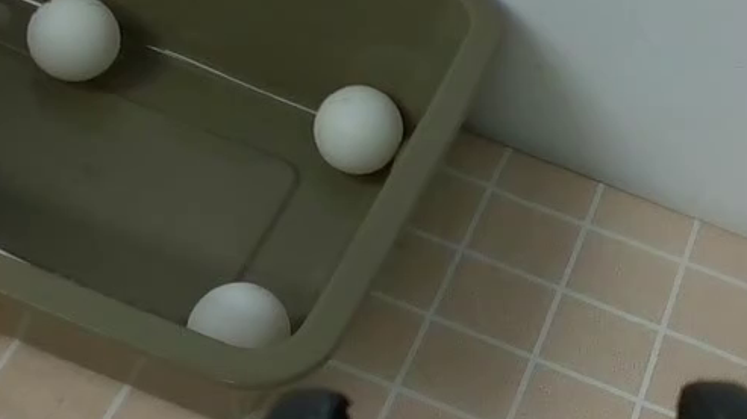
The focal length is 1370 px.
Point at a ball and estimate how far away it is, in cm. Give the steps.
Position in the image: (75, 27)
Edges: (42, 6), (105, 69)
Size in pixels = sqrt((105 - 42)**2 + (69 - 6)**2) = 89 px
True size ~ 3.9 cm
Distance = focal length * true size / size in pixels = 1370 * 3.9 / 89 = 60.0 cm
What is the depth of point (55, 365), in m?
0.544
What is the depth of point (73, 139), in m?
0.619
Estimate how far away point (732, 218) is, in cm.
65.8
